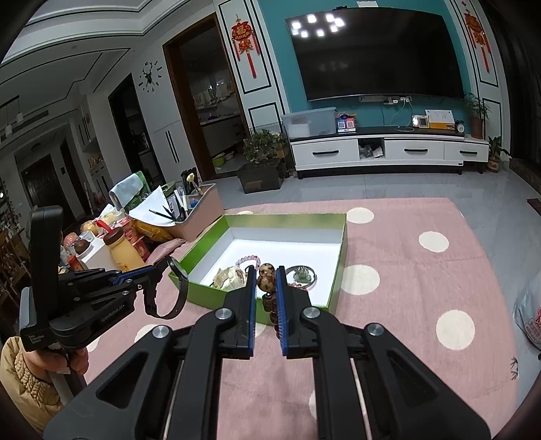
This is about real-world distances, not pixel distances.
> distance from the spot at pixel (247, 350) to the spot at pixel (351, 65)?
2.13 m or so.
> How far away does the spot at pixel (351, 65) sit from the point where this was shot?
It's 1.40 m away.
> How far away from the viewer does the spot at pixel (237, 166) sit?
Depth: 3.06 m.
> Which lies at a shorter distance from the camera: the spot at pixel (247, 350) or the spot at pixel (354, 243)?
The spot at pixel (247, 350).
